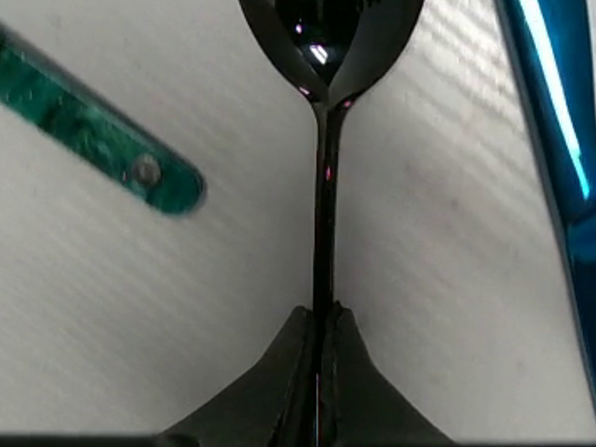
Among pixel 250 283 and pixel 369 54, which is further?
pixel 250 283

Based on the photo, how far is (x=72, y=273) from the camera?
0.153 metres

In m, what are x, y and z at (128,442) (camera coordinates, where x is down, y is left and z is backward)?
(0.011, 0.009, -0.034)

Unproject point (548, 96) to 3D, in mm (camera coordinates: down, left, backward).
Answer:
(-26, -51, -131)

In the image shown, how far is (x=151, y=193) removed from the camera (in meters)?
0.139

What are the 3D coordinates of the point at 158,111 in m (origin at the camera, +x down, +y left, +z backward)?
(-0.024, 0.029, -0.143)

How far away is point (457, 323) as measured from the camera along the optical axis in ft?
0.481

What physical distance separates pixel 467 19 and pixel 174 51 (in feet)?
0.200

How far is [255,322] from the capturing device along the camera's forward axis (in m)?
0.151

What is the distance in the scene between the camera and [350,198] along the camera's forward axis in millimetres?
143

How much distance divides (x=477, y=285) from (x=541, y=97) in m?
0.043

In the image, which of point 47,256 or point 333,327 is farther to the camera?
point 47,256

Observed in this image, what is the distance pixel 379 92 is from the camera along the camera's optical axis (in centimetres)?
13.8

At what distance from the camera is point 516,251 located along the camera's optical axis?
14.2 centimetres

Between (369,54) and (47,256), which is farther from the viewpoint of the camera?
(47,256)

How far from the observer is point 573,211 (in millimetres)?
136

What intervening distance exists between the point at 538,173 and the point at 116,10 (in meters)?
0.095

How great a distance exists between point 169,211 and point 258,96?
1.21 inches

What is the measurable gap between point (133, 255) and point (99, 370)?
1.18 inches

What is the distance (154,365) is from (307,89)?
74 mm

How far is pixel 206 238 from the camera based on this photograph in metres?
0.148
